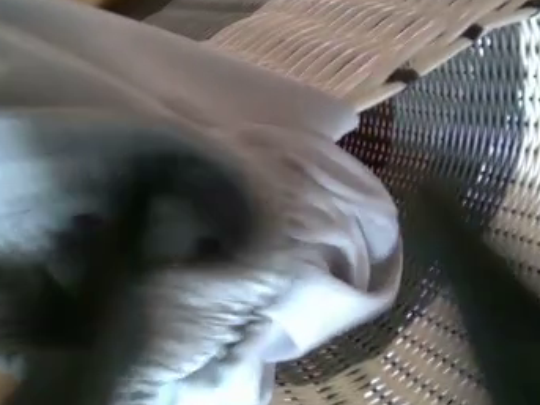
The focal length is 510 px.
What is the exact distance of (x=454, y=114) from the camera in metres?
0.597

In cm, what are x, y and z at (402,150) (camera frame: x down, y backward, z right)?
(-6.5, -65.7, 16.7)

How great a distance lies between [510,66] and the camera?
0.503 metres

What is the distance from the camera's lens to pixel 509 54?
48.8 cm

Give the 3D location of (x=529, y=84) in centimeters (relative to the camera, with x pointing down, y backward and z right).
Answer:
(-11.5, -50.7, 25.2)

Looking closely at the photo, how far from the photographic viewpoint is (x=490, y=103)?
1.832 ft

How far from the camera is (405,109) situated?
2.102ft

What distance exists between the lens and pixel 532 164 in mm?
563

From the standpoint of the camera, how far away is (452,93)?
57.8 centimetres

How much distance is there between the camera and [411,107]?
2.058 feet

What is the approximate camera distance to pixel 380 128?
671 mm

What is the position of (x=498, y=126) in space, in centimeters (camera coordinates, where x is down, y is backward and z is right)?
(-8.3, -57.2, 25.0)
